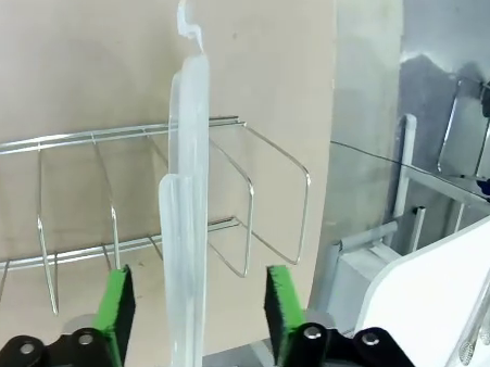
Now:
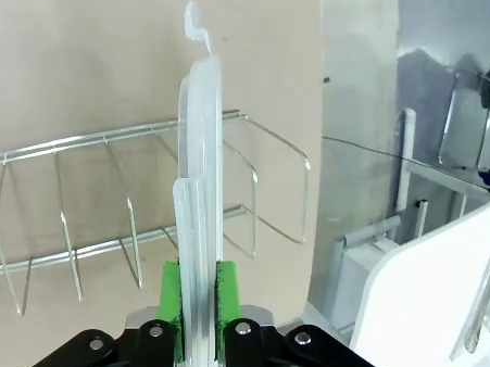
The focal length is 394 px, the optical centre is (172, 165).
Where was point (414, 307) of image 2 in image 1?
[410, 320]
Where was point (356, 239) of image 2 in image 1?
[353, 243]
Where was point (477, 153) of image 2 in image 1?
[476, 162]
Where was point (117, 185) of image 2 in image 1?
[103, 186]
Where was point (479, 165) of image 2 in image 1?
[478, 174]
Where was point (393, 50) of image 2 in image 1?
[397, 55]
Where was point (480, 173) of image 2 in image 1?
[479, 182]
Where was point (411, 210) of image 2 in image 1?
[408, 216]
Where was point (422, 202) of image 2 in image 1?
[419, 209]
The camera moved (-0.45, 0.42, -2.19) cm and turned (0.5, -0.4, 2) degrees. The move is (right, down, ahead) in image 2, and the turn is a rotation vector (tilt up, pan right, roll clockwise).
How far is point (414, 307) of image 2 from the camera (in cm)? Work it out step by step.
In image 1: (410, 320)
Lens distortion: too large to triangulate
Depth by eye ≈ 50.2 cm
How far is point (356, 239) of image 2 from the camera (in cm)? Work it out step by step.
In image 1: (353, 243)
Lens distortion: too large to triangulate
Depth by eye ≈ 166.7 cm
